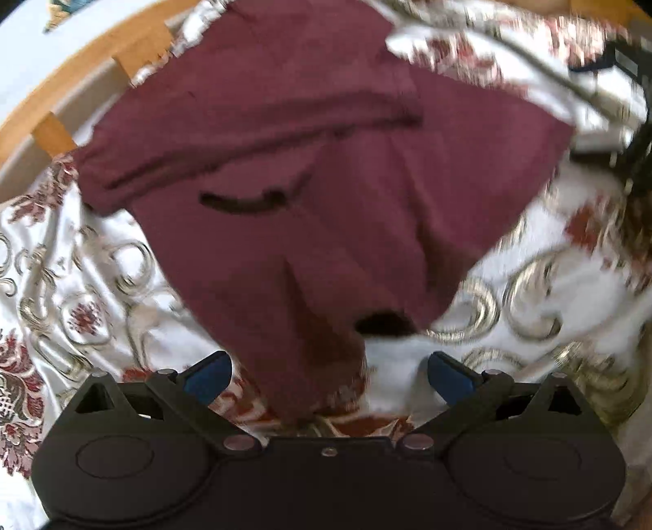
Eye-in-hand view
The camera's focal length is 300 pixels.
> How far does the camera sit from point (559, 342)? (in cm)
13.9
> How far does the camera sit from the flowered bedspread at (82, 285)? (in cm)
19.7
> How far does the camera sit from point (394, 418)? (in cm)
13.8
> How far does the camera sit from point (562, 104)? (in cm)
21.0
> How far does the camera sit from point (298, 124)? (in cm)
24.0
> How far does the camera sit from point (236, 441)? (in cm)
5.9
